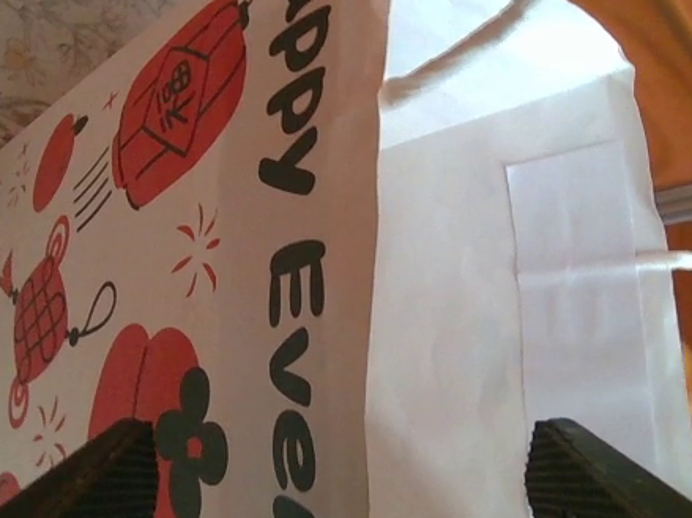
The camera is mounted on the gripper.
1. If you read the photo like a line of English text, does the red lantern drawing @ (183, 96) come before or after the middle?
before
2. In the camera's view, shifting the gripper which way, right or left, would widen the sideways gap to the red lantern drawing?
right
